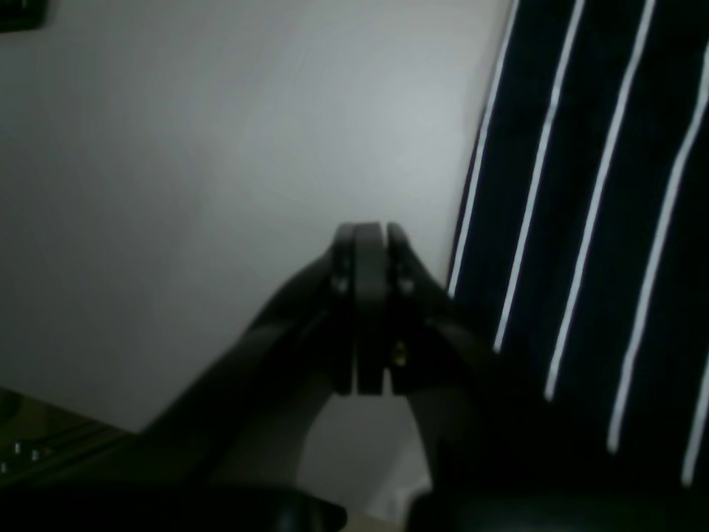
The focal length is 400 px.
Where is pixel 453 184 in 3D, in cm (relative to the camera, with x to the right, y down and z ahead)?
(4.4, -3.7, 18.0)

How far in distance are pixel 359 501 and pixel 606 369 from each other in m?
0.132

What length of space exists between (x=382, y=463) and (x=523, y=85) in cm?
18.5

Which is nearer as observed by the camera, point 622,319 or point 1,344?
point 622,319

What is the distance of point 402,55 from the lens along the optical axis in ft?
0.625

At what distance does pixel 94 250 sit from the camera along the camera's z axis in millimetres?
294

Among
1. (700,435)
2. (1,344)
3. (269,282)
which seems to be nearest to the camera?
(700,435)

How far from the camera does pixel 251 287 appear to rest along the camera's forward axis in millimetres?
230

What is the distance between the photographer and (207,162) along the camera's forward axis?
24.5 centimetres

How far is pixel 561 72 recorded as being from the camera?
0.542ft

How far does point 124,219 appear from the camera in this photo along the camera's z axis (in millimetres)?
279

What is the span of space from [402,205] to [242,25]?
0.485 ft

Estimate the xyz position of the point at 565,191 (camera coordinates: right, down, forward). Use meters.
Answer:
(0.089, -0.032, 0.167)

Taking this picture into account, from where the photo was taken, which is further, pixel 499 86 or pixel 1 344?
pixel 1 344

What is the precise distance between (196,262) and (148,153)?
0.277ft

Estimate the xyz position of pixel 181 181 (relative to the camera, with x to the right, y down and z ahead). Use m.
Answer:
(-0.108, -0.053, 0.255)

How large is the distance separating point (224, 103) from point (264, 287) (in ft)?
0.365

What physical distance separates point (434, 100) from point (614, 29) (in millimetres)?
76

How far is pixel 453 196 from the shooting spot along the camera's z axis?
7.08 inches

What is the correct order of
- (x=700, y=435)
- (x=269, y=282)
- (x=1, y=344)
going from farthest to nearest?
1. (x=1, y=344)
2. (x=269, y=282)
3. (x=700, y=435)

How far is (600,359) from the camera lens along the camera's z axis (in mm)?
165

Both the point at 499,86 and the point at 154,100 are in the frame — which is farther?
the point at 154,100

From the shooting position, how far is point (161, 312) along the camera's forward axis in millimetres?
264
